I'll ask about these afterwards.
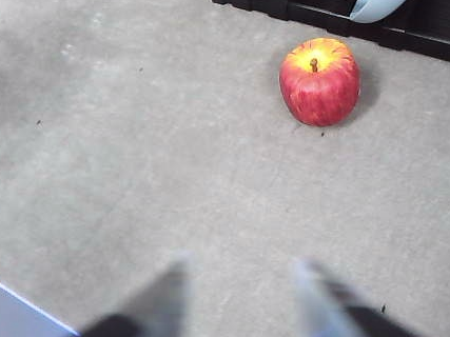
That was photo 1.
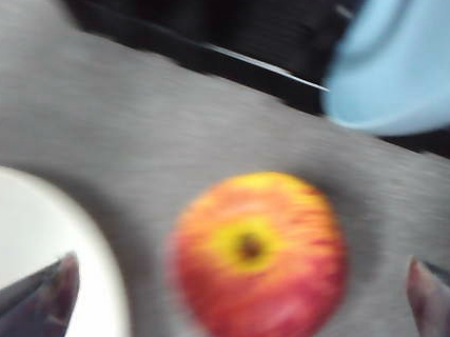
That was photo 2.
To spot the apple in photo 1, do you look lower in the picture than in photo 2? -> no
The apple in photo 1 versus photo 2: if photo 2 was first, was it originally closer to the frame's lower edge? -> yes
